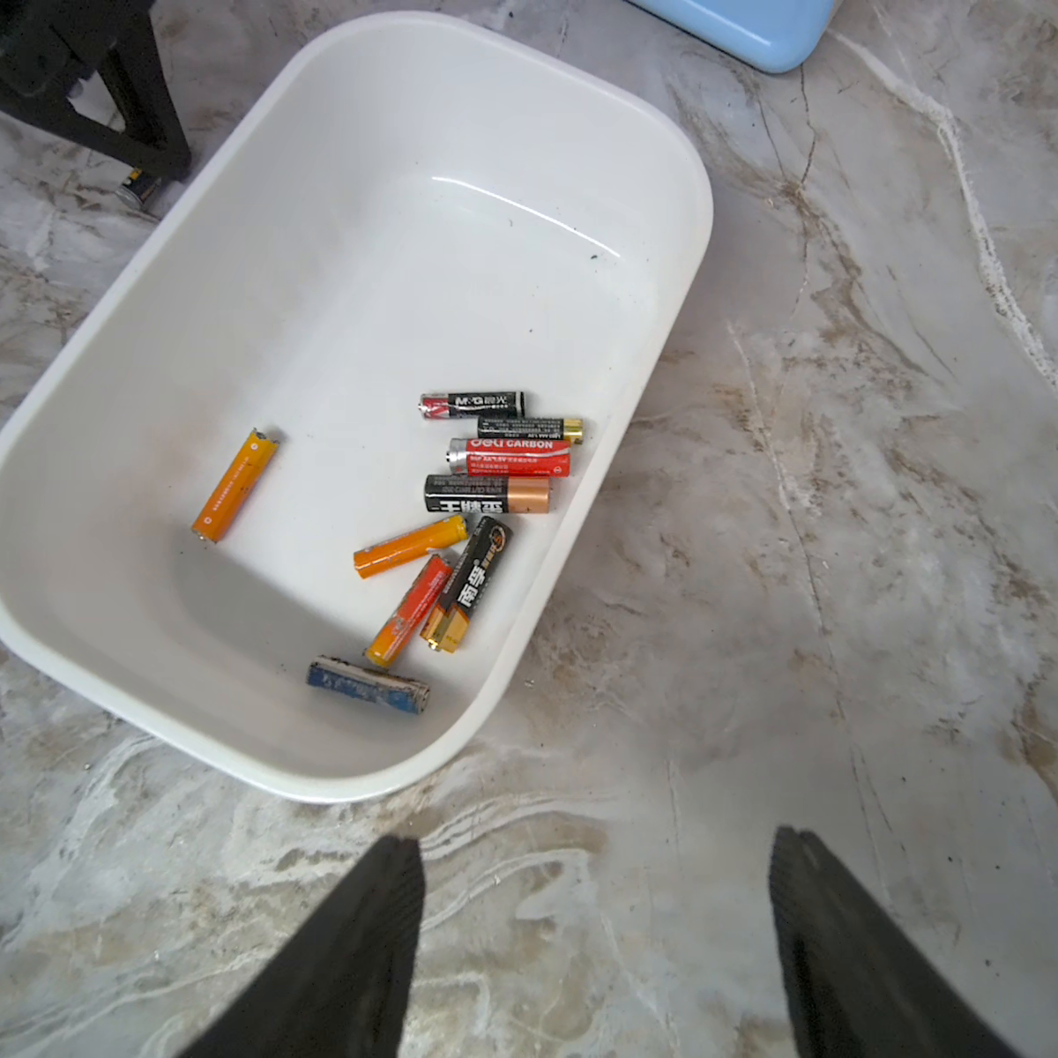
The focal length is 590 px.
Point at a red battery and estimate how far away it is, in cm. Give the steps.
Location: (485, 457)
Opposite edges: (447, 456), (569, 458)
Span in the image = √((569 − 447)² + (458 − 456)²) = 122 px
Real span ≈ 4.9 cm
Depth = focal length × real span / span in the image = 590 × 4.9 / 122 = 23.7 cm
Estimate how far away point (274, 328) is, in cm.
24.5
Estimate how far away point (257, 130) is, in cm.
20.5
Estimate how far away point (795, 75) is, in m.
0.315
